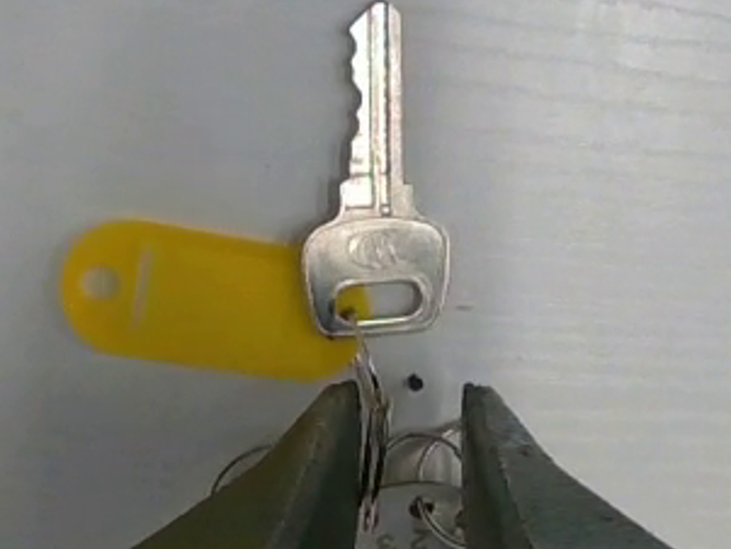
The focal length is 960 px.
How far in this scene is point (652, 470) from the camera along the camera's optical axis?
0.173 m

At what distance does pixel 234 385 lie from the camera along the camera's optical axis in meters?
0.159

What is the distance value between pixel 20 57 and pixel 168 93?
0.022 m

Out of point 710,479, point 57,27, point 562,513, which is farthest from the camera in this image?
point 710,479

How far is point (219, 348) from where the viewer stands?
157 millimetres

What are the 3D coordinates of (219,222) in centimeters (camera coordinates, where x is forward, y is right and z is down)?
(15.2, -2.3, -0.8)

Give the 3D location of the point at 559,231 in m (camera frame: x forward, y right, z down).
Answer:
(0.159, 0.033, -0.007)

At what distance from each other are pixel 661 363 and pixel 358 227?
6.1 centimetres

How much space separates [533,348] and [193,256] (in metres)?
0.059

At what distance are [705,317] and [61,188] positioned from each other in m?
0.110

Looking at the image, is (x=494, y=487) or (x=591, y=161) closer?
(x=494, y=487)

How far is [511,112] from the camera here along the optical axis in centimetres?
15.3

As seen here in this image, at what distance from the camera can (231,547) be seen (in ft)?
0.280

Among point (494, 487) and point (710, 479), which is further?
point (710, 479)

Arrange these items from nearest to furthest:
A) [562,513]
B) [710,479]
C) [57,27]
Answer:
[562,513], [57,27], [710,479]

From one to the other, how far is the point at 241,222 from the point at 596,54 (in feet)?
0.206

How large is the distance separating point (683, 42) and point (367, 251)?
0.062m

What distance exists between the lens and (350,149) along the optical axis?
0.151 meters

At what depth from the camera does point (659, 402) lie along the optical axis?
170 millimetres

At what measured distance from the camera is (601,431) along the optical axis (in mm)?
170

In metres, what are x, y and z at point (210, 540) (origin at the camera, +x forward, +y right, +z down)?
(0.087, -0.014, 0.024)

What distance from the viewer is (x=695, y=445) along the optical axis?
0.173m
